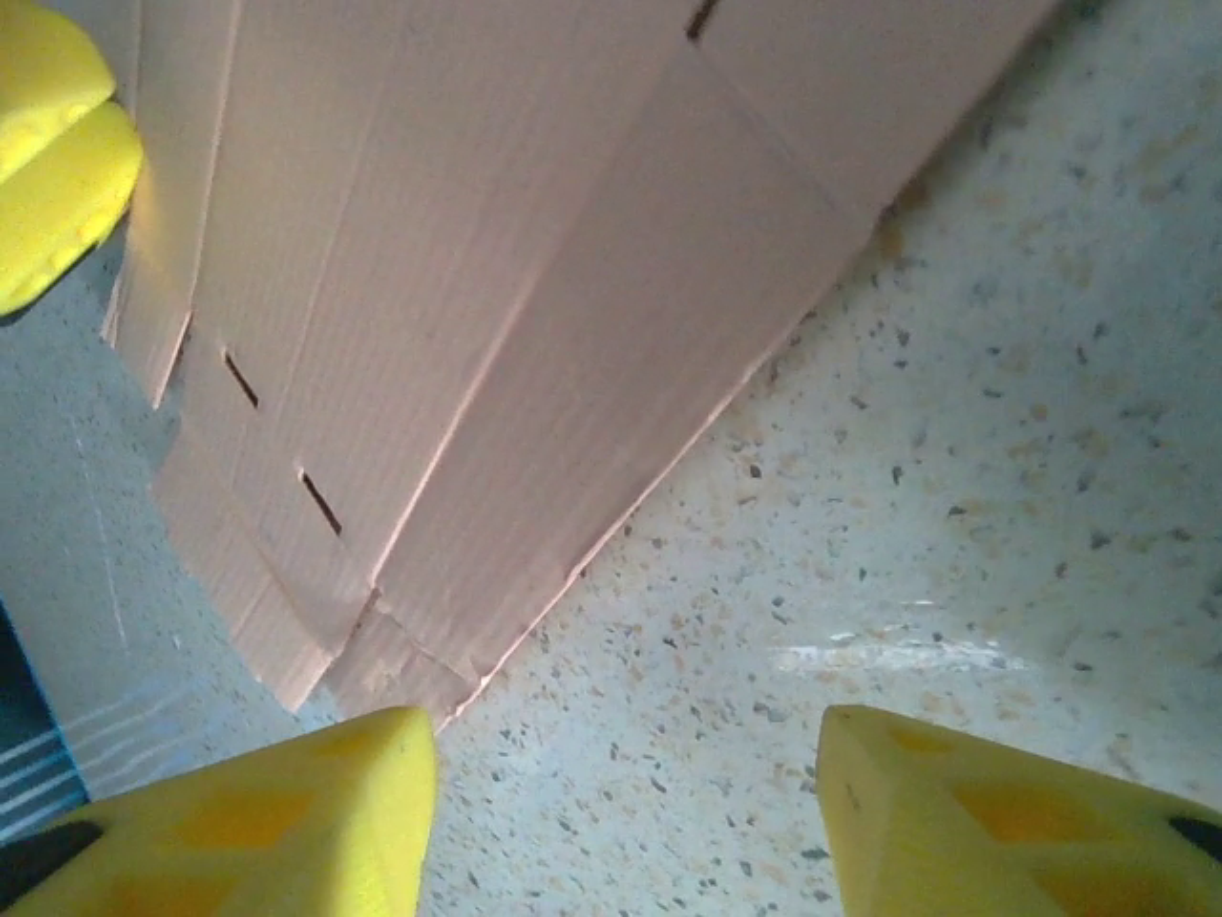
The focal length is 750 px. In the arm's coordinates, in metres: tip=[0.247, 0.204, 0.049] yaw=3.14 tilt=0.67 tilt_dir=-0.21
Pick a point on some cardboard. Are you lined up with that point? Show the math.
Cardboard: pixel (478, 249)
Going straight down, the gripper lands at: (774, 610)
Offset right in the image ≈ -0.063 m
Offset up in the image ≈ 0.056 m
Image right, in the arm's axes = (cos(yaw), sin(yaw)) = (cos(3.14), sin(3.14)) = (-1.000, 0.002)
Image up, in the arm's axes = (-sin(yaw), cos(yaw)) = (-0.002, -1.000)
Move = offset right * image right + offset up * image up = -0.063 * (-1.000, 0.002) + 0.056 * (-0.002, -1.000) = (0.063, -0.056) m
New position = tip + move = (0.247, 0.204) + (0.063, -0.056) = (0.310, 0.148) m
Length of the move = sqrt(0.063^2 + (-0.056)^2) = 0.084 m
Lined up (within 0.02 m)? 0.084 >= 0.02, so no
